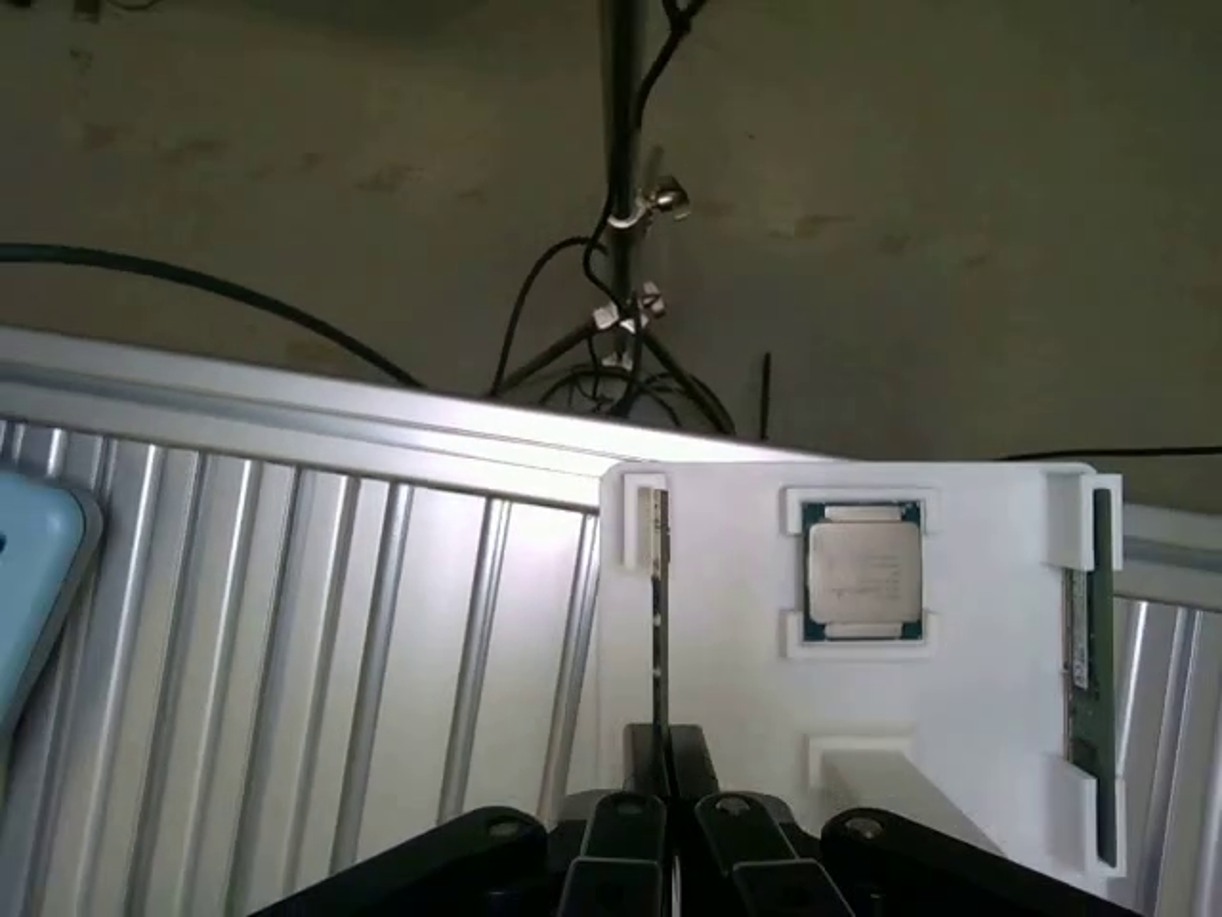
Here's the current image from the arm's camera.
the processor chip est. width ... 43 mm
